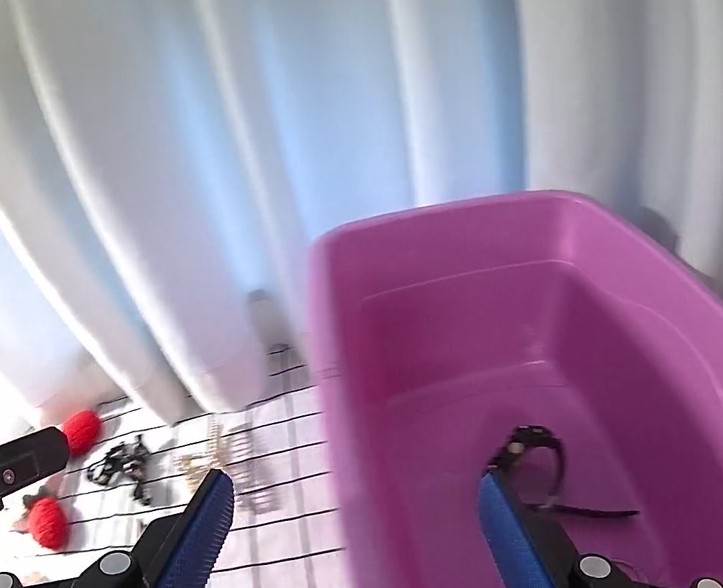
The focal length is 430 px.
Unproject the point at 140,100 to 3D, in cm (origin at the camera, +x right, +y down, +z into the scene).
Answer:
(-17.8, -16.9, 29.9)

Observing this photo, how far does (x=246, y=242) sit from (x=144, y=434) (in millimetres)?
254

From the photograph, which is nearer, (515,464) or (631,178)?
(515,464)

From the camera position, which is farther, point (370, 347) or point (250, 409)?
point (250, 409)

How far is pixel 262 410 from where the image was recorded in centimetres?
44.8

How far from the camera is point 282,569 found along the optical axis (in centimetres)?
29.2

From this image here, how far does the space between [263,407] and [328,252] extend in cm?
21.8

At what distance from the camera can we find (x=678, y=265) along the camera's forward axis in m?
0.235

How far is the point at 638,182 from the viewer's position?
0.343 meters

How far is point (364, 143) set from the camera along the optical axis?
15.19 inches

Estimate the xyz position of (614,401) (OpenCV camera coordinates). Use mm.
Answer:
(221, 84, 320)

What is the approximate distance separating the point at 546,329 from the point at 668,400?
16.4 cm

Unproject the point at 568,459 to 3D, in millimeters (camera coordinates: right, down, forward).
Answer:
(184, 137, 327)

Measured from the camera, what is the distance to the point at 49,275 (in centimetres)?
32.6

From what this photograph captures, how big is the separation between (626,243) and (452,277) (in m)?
0.152

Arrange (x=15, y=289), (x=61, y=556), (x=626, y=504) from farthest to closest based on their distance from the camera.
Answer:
(x=15, y=289), (x=61, y=556), (x=626, y=504)

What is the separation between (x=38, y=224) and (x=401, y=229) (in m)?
0.325

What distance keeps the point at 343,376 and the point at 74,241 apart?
0.317 metres

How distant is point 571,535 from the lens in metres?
0.270

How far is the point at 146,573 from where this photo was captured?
6.3cm

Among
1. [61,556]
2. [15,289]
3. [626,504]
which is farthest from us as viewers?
[15,289]

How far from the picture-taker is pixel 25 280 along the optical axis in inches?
15.64

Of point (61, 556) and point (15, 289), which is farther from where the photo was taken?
point (15, 289)
